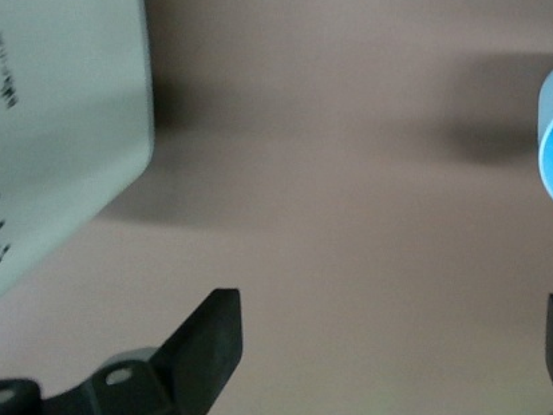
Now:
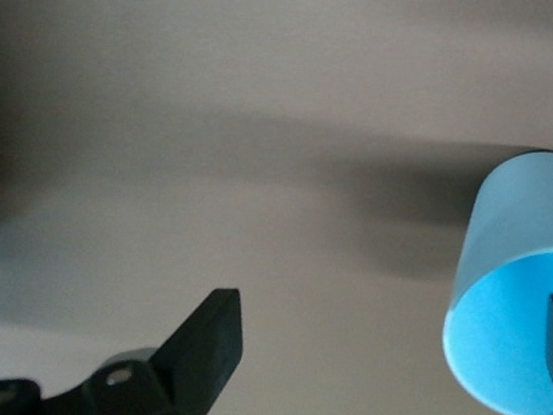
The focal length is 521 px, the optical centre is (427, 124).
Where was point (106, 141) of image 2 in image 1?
[261, 64]
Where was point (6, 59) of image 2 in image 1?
[194, 4]
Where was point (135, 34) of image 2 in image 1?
out of view
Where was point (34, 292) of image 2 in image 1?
[190, 194]
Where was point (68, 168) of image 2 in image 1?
[230, 87]
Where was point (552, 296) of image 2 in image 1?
on the gripper
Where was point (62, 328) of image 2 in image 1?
[208, 225]
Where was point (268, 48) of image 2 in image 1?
out of view
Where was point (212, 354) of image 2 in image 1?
on the gripper
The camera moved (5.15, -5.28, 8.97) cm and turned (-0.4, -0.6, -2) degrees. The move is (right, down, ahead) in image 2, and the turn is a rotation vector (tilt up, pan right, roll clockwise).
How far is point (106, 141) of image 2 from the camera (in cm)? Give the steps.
Match in image 1: (261, 64)
Lens distortion: small
With the camera's turn undone = (261, 64) rotated by (0.4, 0.6, 2) degrees = (269, 55)
Shift in x = 269 − 106 = 163 px
Pixels from centre = 269 − 427 = -158 px
Depth = (focal length × move right − pixels from centre × move ahead) ÷ shift = (521 × 5.15 − (-158) × 8.97) ÷ 163 = (2683.15 − (-1417.26)) ÷ 163 = 4100.41 ÷ 163 = 25.2 cm
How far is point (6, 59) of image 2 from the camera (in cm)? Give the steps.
Match in image 1: (194, 4)
Lens distortion: too large to triangulate
Depth ≈ 23.2 cm
